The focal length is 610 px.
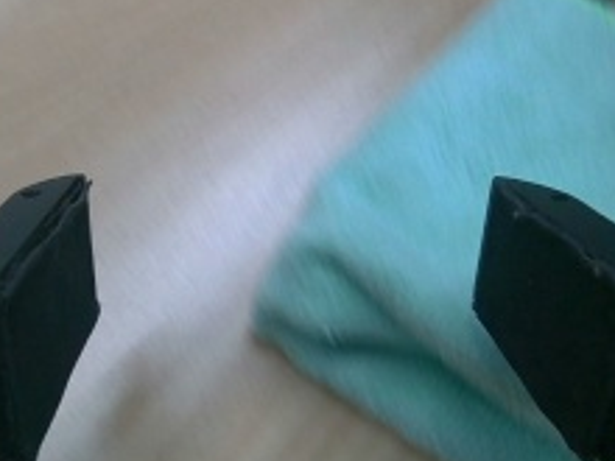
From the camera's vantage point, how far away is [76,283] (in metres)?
0.089

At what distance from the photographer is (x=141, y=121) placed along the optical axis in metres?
0.161

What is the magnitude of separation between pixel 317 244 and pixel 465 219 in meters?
0.032

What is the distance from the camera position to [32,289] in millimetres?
73

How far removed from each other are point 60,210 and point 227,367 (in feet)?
0.217

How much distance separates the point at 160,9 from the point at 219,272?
0.278 feet

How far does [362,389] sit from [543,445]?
0.131 feet

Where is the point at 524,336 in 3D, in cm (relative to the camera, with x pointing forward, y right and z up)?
(9.3, 3.2, -1.6)

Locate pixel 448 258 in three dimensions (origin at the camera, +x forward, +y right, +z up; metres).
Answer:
(0.128, 0.029, -0.006)

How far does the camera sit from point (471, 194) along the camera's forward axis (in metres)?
0.136

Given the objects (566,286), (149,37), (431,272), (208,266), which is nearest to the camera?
(566,286)

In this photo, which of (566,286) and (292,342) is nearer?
(566,286)

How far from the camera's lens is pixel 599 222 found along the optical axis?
88 millimetres

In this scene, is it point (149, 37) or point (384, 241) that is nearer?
point (384, 241)

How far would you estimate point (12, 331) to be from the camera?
68 mm

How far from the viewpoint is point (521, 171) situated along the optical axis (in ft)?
0.465

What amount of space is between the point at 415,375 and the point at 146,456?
2.46 inches

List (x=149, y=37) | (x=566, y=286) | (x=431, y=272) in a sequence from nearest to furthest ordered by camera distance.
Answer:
(x=566, y=286) < (x=431, y=272) < (x=149, y=37)

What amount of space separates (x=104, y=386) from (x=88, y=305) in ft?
0.148

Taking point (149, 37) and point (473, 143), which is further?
point (149, 37)

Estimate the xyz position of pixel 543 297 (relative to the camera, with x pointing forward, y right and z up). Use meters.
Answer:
(0.088, 0.033, -0.009)

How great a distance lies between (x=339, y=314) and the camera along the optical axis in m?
0.137

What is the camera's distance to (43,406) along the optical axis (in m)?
0.077
